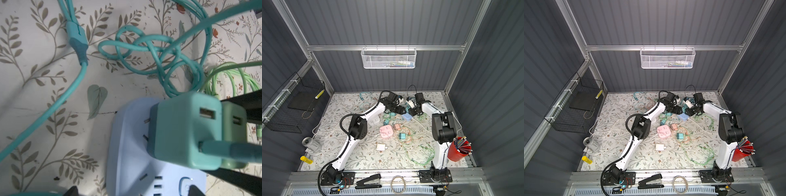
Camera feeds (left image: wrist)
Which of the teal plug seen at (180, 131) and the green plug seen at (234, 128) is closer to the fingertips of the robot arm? teal plug
